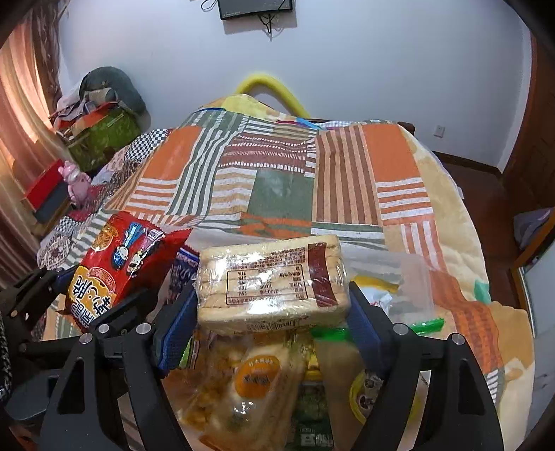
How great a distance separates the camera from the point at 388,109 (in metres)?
1.159

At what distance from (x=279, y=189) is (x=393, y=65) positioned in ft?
4.142

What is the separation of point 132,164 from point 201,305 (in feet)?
3.119

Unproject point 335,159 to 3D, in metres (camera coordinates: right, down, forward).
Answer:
(0.125, -0.141, 0.442)

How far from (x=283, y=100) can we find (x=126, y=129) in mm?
1131

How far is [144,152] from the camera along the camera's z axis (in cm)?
76.9

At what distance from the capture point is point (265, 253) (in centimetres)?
10.1

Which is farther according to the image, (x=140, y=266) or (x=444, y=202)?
(x=444, y=202)

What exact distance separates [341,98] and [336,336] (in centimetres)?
141.2

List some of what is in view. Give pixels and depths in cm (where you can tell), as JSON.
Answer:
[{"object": "pale cracker pack", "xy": [273, 279], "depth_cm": 9.4}, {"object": "clear plastic box", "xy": [414, 275]}, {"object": "green packet", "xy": [305, 413], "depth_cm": 9.3}, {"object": "yellow-and-orange bag", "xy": [249, 381]}]

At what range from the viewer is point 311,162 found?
423 millimetres

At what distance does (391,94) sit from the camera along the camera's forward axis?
1.067 m

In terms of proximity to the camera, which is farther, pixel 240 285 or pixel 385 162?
pixel 385 162

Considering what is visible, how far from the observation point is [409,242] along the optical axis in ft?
1.023

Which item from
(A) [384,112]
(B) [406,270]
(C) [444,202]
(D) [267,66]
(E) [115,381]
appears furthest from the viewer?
(A) [384,112]

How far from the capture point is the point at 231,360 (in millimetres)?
113

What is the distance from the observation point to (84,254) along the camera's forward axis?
329 millimetres

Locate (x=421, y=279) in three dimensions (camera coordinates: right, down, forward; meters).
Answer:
(0.101, 0.037, 0.125)
